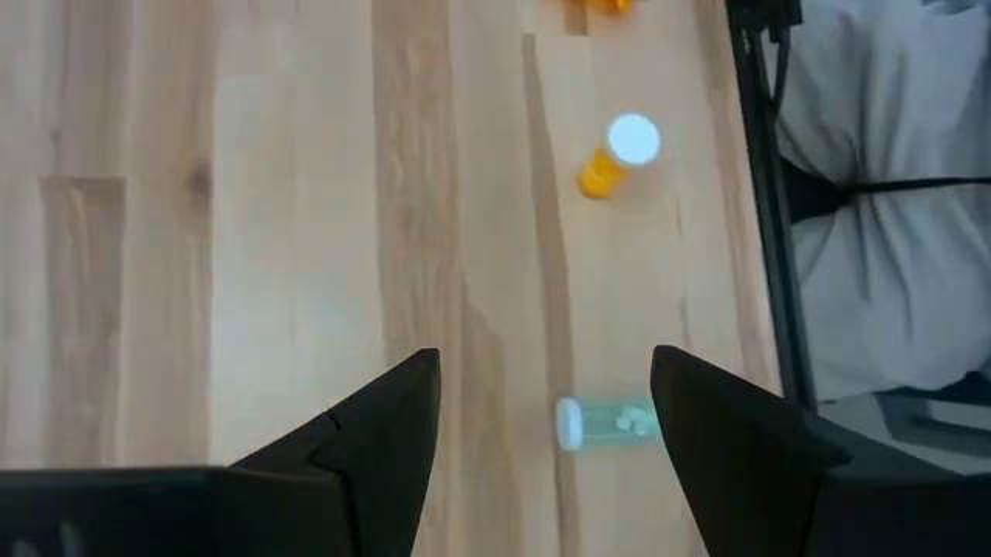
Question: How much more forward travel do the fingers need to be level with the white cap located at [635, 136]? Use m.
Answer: Approx. 0.159 m

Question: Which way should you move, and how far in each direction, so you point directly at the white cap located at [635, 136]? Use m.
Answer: 0.055 m right and 0.039 m up

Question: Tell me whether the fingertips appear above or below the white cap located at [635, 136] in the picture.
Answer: Below

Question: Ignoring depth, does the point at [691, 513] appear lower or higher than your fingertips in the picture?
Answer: Lower

